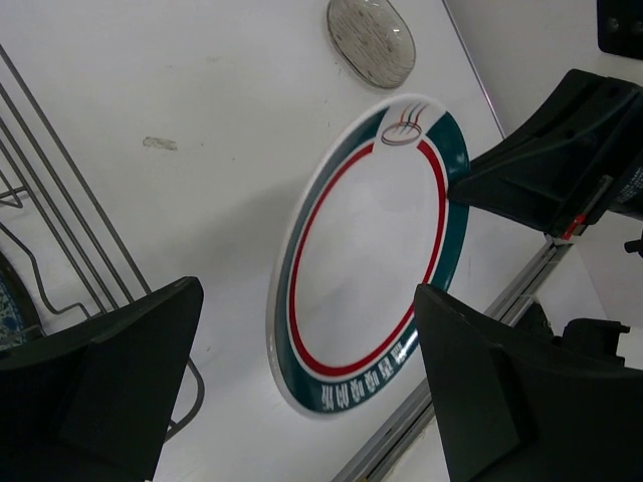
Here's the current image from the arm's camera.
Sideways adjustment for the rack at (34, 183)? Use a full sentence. The lateral offset of the rack from the gripper fingertips is 22.5 cm to the left.
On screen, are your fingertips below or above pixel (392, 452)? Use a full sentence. The fingertips appear above pixel (392, 452) in the frame.
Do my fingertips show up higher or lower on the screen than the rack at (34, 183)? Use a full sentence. In the 2D image, the fingertips appear lower than the rack at (34, 183).
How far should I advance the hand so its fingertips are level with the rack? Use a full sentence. The forward offset of the rack from the gripper's fingertips along the gripper's axis is 15.3 cm.
